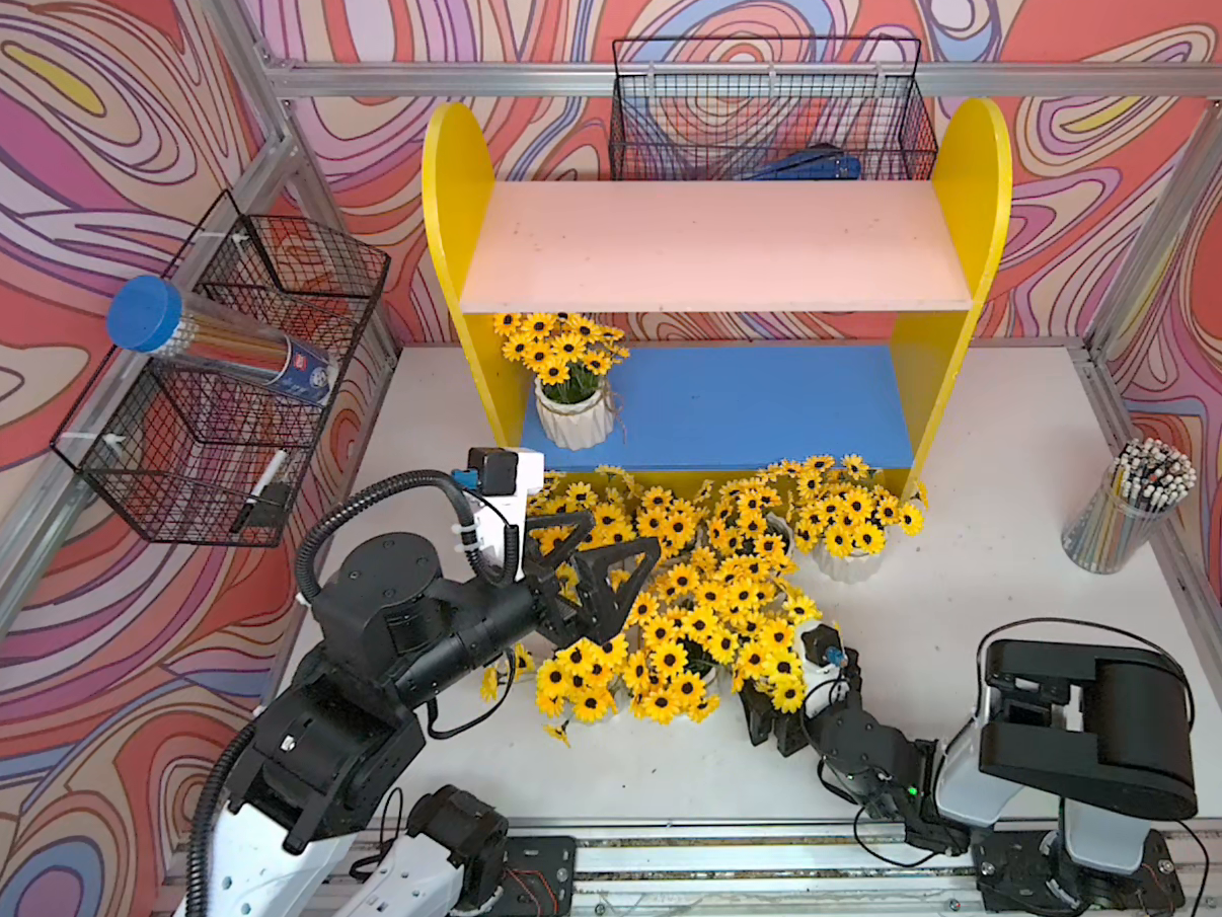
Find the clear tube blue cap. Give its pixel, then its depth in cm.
(149, 315), 63.9 cm
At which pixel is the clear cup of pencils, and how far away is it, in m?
(1143, 484), 0.838 m
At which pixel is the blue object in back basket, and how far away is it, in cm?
(826, 163), 90.2 cm
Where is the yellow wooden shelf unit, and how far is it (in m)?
(926, 250), 0.744 m
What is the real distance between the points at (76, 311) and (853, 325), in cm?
99.2
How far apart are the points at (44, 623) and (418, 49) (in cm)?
70.8
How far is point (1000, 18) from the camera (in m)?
0.889
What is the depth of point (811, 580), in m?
0.972
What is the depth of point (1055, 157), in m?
1.024
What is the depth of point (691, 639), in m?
0.754
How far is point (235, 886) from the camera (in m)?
0.409
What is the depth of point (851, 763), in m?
0.651
